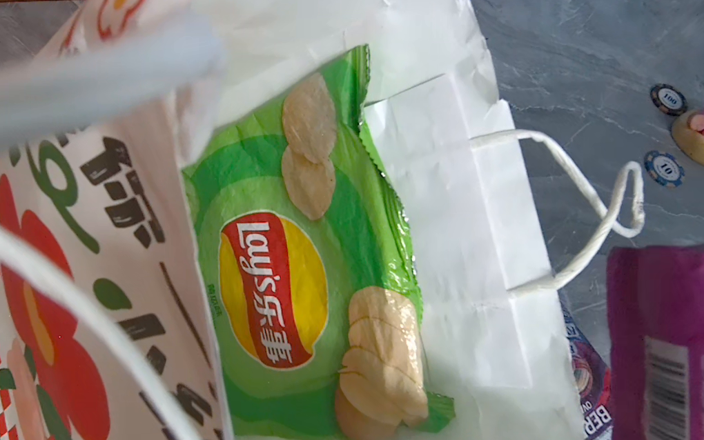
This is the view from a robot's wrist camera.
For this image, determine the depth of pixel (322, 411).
Its depth is about 22.2 cm.
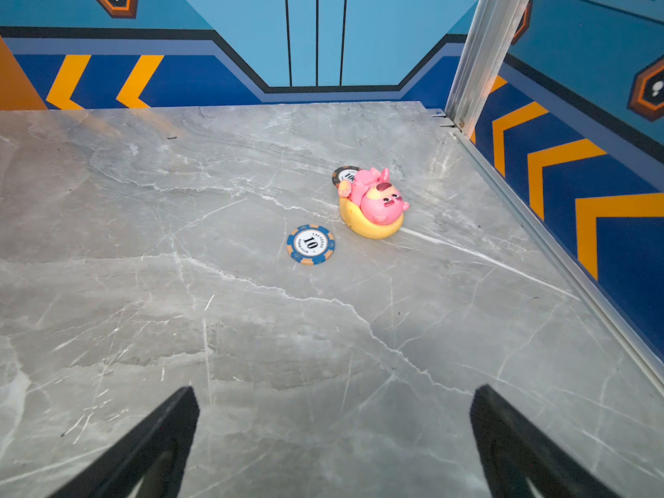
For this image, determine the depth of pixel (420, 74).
Its depth is about 41.7 cm.
